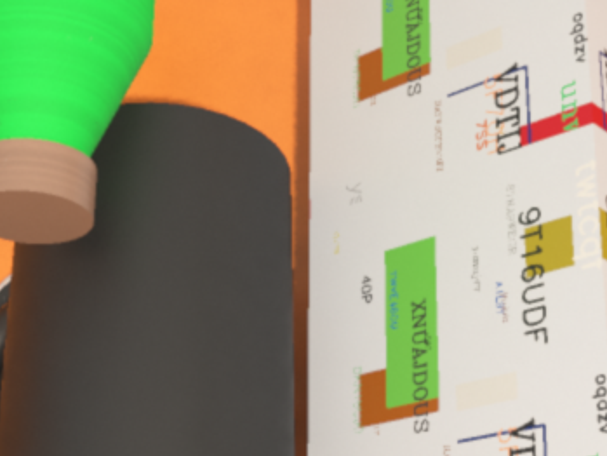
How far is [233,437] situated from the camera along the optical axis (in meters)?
0.342

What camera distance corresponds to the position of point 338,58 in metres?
0.417

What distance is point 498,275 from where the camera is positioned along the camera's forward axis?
1.176 feet

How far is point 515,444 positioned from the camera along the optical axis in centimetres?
34.1

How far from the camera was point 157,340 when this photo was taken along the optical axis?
1.135ft

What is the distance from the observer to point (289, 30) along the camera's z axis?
19.03 inches

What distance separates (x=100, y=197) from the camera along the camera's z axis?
1.201ft

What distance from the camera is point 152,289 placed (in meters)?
0.352

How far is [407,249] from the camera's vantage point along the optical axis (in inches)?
14.94
